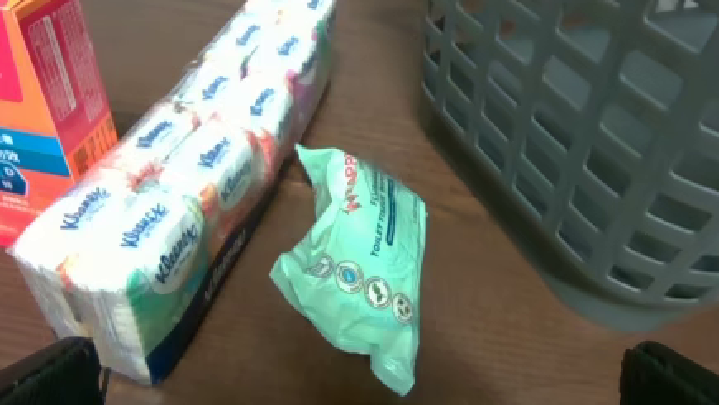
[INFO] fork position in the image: No fork in this image
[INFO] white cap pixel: White cap not visible
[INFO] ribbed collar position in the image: Ribbed collar not found
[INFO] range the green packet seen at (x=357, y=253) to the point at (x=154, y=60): 27.6 cm
